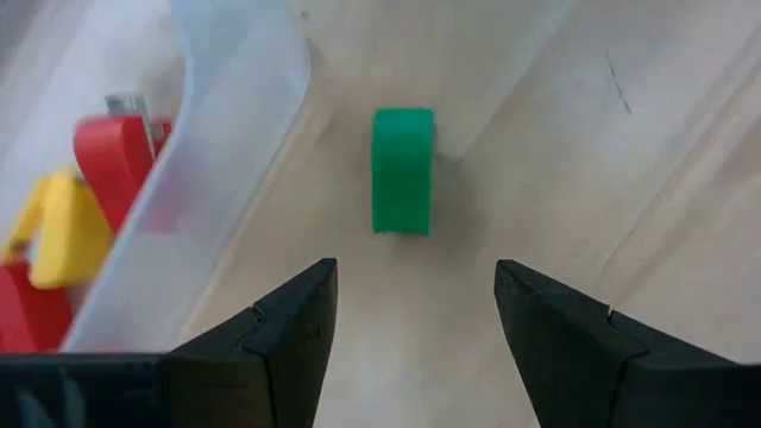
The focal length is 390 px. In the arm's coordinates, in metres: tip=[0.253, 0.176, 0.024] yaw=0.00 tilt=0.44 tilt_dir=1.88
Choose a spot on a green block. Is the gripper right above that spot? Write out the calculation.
Green block: pixel (402, 125)
Where the gripper would land: (422, 278)
Gap right in the image ≈ -0.004 m
Gap up in the image ≈ 0.046 m
Image right, in the arm's axes = (cos(yaw), sin(yaw)) = (cos(0.00), sin(0.00)) = (1.000, 0.000)
Image up, in the arm's axes = (-sin(yaw), cos(yaw)) = (0.000, 1.000)
Move = gap right * image right + gap up * image up = -0.004 * (1.000, 0.000) + 0.046 * (0.000, 1.000) = (-0.004, 0.046) m
New position = tip + move = (0.253, 0.176) + (-0.004, 0.046) = (0.249, 0.222) m
Length of the move = sqrt((-0.004)^2 + 0.046^2) = 0.046 m
Lined up (within 0.02 m)? 0.046 >= 0.02, so no
